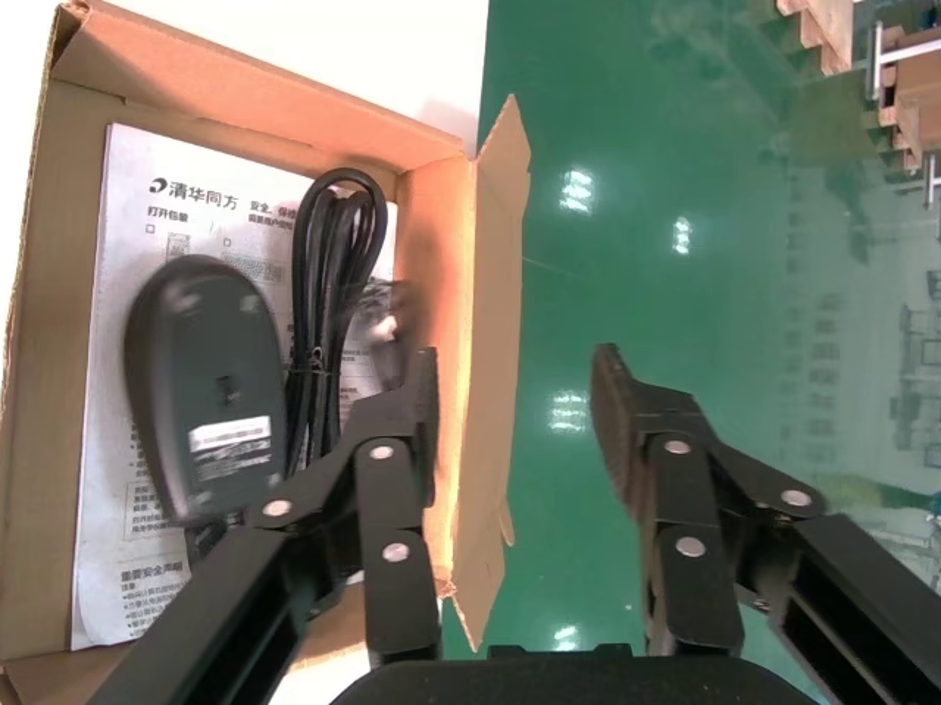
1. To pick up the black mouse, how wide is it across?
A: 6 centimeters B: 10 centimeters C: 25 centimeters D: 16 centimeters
A: 6 centimeters
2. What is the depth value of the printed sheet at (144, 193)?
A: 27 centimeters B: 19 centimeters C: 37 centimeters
A: 27 centimeters
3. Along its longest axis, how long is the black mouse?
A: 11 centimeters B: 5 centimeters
A: 11 centimeters
